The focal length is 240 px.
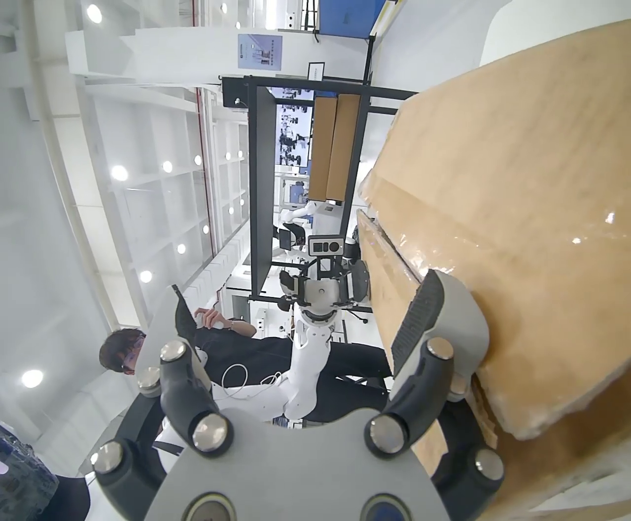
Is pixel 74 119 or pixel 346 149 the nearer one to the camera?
pixel 346 149

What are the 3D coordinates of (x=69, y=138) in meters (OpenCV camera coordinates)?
(-3.173, -1.610, 2.909)

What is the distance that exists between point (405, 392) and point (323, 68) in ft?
11.17

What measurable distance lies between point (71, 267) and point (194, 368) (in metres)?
4.29

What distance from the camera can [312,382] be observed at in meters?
0.58

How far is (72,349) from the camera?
119.61 inches

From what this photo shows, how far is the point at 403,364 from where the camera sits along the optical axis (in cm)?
8.2

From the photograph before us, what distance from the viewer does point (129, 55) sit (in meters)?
2.98

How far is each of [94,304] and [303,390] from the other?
4216mm

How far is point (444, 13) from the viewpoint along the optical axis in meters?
1.36

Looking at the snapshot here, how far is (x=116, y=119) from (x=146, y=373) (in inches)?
189.59

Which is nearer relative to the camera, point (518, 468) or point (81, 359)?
point (518, 468)

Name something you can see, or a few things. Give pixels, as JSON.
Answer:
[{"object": "box", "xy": [518, 198]}]

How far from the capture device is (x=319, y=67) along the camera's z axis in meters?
2.63

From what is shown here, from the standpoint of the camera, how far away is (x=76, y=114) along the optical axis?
2.81 metres

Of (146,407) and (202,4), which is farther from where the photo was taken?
(202,4)

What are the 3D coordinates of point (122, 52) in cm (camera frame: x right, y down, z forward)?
(-257.6, -286.4, 297.1)

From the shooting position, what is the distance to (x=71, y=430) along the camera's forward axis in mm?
2794
